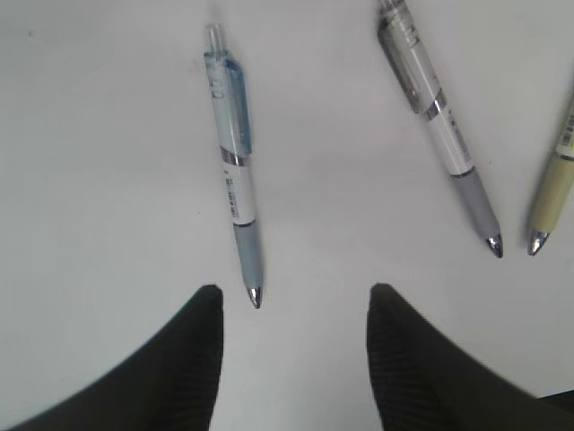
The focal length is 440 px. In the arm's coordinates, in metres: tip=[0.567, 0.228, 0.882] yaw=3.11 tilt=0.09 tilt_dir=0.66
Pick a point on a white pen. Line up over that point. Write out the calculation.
White pen: pixel (399, 38)
Going straight down, the gripper lands at: (309, 173)
Offset right in the image: about 0.036 m
Offset up in the image: about 0.064 m
Image right, in the arm's axes = (cos(yaw), sin(yaw)) = (cos(3.11), sin(3.11)) = (-1.000, 0.032)
Image up, in the arm's axes = (-sin(yaw), cos(yaw)) = (-0.032, -1.000)
Move = offset right * image right + offset up * image up = 0.036 * (-1.000, 0.032) + 0.064 * (-0.032, -1.000) = (-0.038, -0.063) m
Target = tip + move = (0.567, 0.228) + (-0.038, -0.063) = (0.529, 0.165) m
Distance to move = sqrt((-0.038)^2 + (-0.063)^2) = 0.074 m
Lined up before moving (within 0.02 m)? 0.074 >= 0.02, so no
